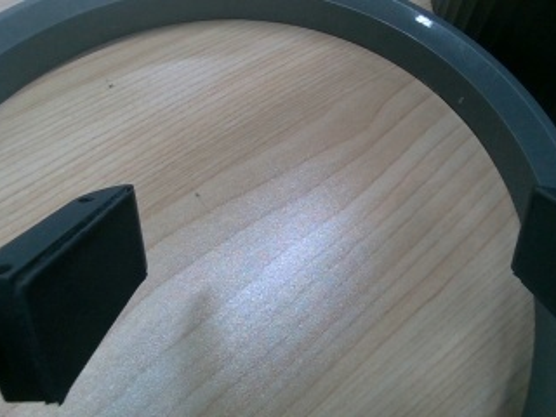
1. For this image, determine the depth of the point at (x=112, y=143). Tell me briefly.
About 15.9cm.
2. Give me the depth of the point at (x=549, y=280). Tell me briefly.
7.7cm, roughly.
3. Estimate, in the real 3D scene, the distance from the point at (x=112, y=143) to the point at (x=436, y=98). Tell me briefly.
approx 14.1cm
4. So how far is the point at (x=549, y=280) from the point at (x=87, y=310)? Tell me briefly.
They're about 9.4cm apart.
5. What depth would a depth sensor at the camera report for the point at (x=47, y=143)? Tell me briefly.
It's roughly 16.0cm from the lens.
